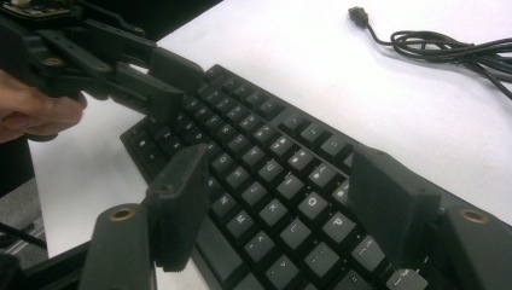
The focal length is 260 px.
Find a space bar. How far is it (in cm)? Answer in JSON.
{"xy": [228, 267], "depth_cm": 14.6}
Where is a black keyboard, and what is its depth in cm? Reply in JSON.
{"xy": [283, 238], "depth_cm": 14.6}
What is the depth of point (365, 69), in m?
0.248
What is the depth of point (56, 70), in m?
0.139
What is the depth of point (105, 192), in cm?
23.7
